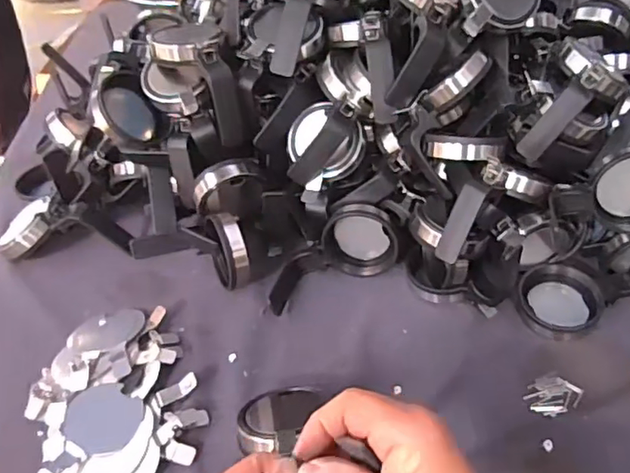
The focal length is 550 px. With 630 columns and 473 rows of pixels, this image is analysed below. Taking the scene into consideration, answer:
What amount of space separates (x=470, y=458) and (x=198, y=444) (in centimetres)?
20.4

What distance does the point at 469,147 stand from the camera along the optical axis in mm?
454

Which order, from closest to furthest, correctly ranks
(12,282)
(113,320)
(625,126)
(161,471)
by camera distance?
(161,471) → (625,126) → (113,320) → (12,282)

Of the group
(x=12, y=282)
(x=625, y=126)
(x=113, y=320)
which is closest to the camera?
(x=625, y=126)

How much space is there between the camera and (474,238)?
465mm

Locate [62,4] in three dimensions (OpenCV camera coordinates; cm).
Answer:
(-95.2, -87.9, 218.8)

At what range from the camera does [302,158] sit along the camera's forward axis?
1.616ft

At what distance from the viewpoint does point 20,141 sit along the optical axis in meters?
0.731

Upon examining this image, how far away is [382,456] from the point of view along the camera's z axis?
0.864 ft

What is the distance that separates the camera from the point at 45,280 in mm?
562

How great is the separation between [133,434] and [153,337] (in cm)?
8.7

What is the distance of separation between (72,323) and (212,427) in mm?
177

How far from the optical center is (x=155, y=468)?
410 mm

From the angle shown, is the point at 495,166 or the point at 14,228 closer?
the point at 495,166

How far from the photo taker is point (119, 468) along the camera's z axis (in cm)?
41.0

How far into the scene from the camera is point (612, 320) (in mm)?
459

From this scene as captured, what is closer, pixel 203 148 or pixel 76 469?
pixel 76 469

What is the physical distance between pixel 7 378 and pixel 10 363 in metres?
0.016

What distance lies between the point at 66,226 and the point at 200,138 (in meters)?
0.165

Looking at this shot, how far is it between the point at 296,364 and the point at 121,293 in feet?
0.624

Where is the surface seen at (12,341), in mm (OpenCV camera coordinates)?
(-263, 92, 506)

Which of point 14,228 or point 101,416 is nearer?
point 101,416

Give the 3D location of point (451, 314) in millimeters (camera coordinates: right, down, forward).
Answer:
(125, 71, 490)
